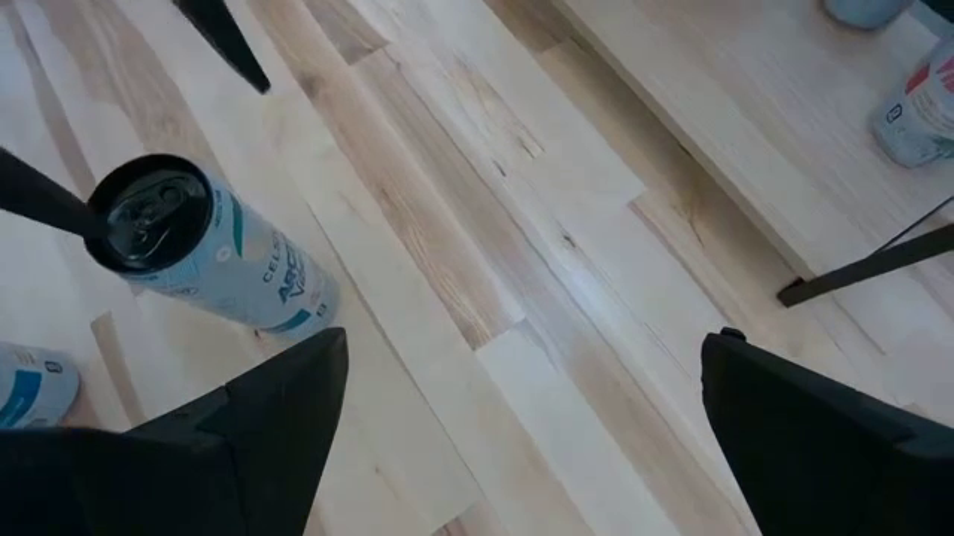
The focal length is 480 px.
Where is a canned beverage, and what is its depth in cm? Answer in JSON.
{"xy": [190, 246], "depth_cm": 18.7}
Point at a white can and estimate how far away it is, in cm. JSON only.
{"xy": [913, 124], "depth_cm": 28.9}
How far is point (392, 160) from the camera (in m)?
0.378
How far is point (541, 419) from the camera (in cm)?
31.5
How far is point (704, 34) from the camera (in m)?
0.346
